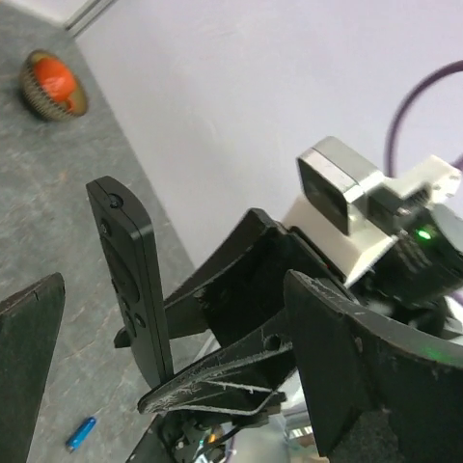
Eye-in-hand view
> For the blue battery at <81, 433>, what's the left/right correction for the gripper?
Left 101 mm
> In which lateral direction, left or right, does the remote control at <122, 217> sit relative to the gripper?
Left
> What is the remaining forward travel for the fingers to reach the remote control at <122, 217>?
7 mm
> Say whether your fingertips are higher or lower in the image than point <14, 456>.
Higher
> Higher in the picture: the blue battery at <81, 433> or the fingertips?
The fingertips
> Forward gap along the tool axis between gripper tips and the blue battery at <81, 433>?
14 mm
